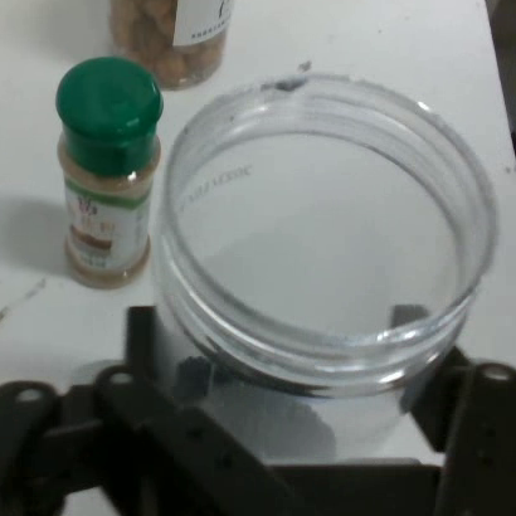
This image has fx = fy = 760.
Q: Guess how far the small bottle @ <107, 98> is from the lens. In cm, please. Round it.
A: about 25 centimeters
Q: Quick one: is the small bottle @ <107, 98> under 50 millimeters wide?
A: yes
